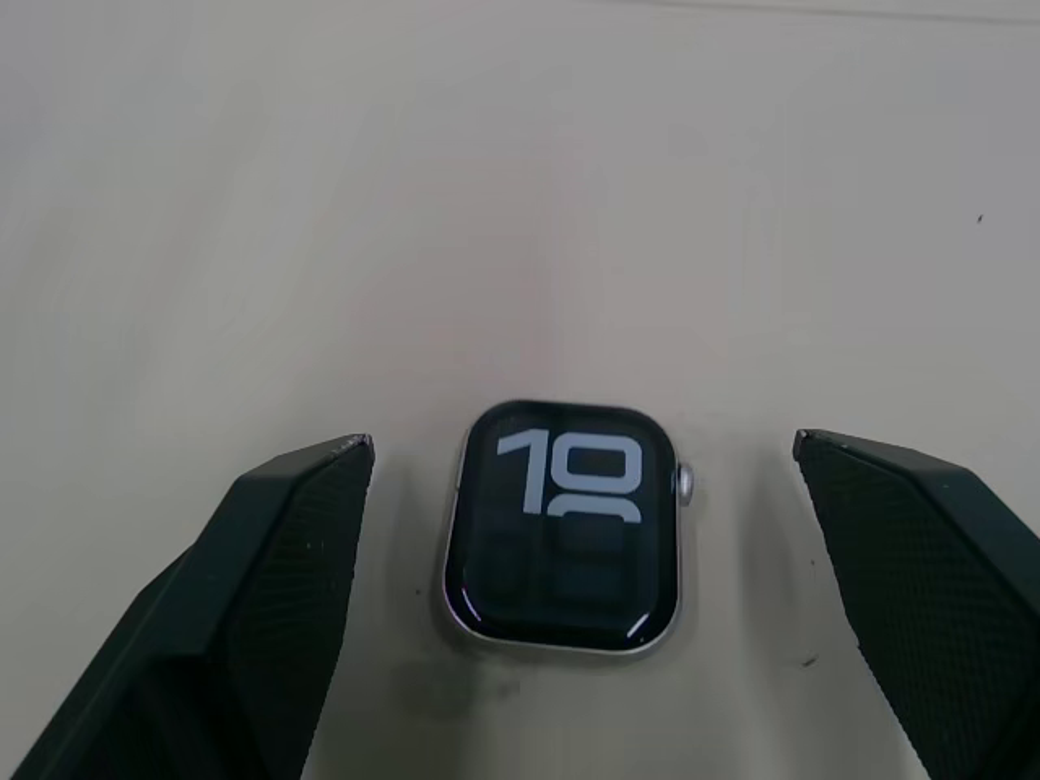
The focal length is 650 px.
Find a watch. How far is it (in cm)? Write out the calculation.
Position in the image: (561, 559)
Edges: (554, 647), (582, 405)
Size in pixels = √((582 - 554)² + (647 - 405)²) = 244 px
Actual size ≈ 3.9 cm
Distance = focal length × actual size / size in pixels = 650 × 3.9 / 244 = 10.4 cm
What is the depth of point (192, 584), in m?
0.061
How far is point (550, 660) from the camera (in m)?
0.102
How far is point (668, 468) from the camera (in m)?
0.107
